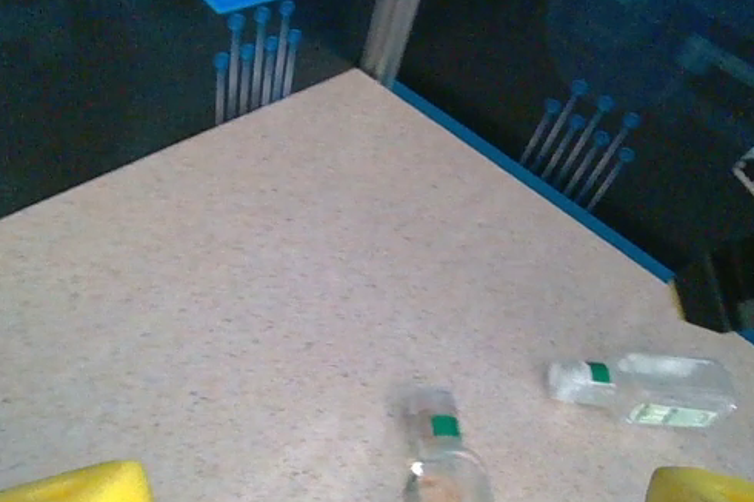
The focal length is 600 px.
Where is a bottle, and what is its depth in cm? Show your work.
Location: (653, 390)
Endpoints: (547, 383), (735, 394)
Size in the image = sqrt((735 - 547)^2 + (394 - 383)^2) = 188 px
True size ≈ 17.1 cm
Depth = focal length * true size / size in the image = 600 * 17.1 / 188 = 54.6 cm
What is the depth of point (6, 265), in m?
0.516
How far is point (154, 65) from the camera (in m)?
0.577
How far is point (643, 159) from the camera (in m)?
0.718
